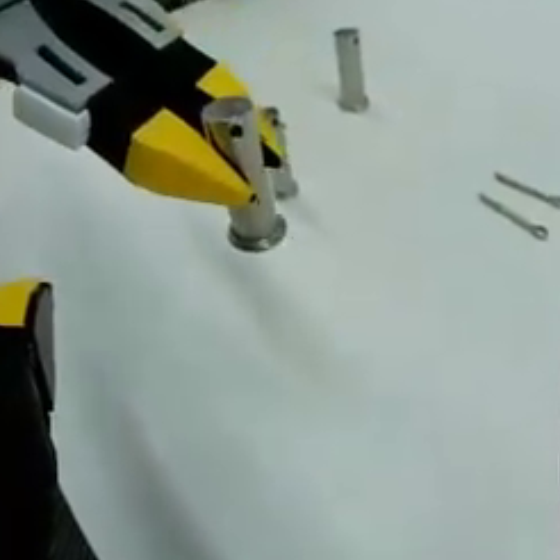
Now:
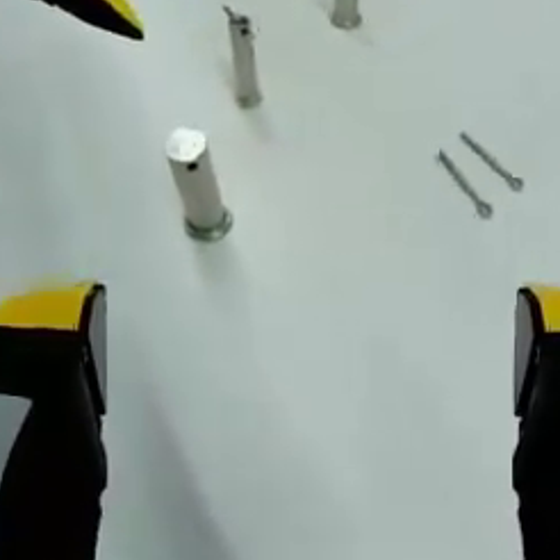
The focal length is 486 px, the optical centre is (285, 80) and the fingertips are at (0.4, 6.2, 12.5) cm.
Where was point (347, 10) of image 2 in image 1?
[354, 93]
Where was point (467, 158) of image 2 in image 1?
[507, 193]
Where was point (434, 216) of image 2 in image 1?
[490, 251]
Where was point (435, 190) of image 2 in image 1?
[486, 227]
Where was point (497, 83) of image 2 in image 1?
[509, 124]
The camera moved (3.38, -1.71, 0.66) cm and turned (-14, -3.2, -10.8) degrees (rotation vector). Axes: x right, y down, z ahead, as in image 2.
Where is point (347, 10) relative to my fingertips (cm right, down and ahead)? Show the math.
Same point in image 1: (354, 93)
Lens distortion: small
Corrected for the turn = (354, 93) rotated by (14, 3.2, 10.8) degrees = (391, -11)
Shift in x = 391 - 347 = 44 px
Pixels from centre = 391 - 285 = 106 px
Depth = (focal length * move right - pixels from centre * move ahead) / shift = (486 * 3.38 - 106 * 0.66) / 44 = (1642.68 - 69.96) / 44 = 1572.72 / 44 = 35.7 cm
Right of the camera: about 4.6 cm
Down from the camera: about -5.3 cm
Offset = (right, down, depth) - fingertips = (4.6, -5.3, 35.7) - (0.4, 6.2, 12.5) = (4.2, -11.5, 23.2) cm
If I closed now, would that point be between the fingertips? no
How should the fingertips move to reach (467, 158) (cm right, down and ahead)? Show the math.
Same point in image 1: (507, 193)
Lens distortion: too large to triangulate
Estimated depth: about 27.1 cm
Right of the camera: about 10.8 cm
Down from the camera: about 4.6 cm
Offset = (right, down, depth) - fingertips = (10.8, 4.6, 27.1) - (0.4, 6.2, 12.5) = (10.4, -1.6, 14.6) cm
If I closed now, would that point be between the fingertips? no
